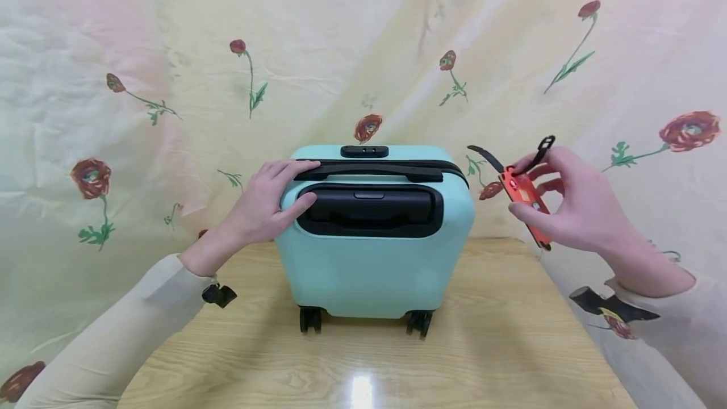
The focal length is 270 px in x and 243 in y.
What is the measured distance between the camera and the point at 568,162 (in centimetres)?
28.4

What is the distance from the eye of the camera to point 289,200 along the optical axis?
1.232 ft

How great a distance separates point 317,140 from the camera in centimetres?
59.2

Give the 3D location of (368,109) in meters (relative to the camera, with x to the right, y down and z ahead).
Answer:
(0.030, -0.217, 0.554)

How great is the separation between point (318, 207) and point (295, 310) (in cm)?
40.3

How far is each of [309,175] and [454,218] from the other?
0.22 metres

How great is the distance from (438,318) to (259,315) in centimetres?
42.0

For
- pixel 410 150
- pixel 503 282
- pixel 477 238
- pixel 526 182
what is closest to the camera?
pixel 526 182

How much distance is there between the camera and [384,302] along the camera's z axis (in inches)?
20.53

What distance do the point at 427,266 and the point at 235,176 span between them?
0.52m

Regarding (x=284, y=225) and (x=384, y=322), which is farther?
(x=384, y=322)

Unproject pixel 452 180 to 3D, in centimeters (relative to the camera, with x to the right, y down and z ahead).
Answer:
(14.4, -3.9, 39.4)

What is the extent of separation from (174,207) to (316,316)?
0.45m

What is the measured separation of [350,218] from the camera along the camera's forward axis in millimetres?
380

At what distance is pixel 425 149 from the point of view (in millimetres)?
476

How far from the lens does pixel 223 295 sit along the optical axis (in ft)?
1.23

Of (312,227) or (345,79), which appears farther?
(345,79)

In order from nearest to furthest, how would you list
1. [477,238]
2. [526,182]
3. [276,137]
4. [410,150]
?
[526,182] → [410,150] → [276,137] → [477,238]

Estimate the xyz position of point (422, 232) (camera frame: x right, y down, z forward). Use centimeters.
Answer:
(9.6, 4.3, 37.6)

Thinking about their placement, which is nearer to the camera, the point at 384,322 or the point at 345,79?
the point at 345,79

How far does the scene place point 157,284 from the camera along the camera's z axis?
30.2 centimetres

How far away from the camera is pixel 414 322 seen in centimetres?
57.3

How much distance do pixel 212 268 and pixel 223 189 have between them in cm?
40.8
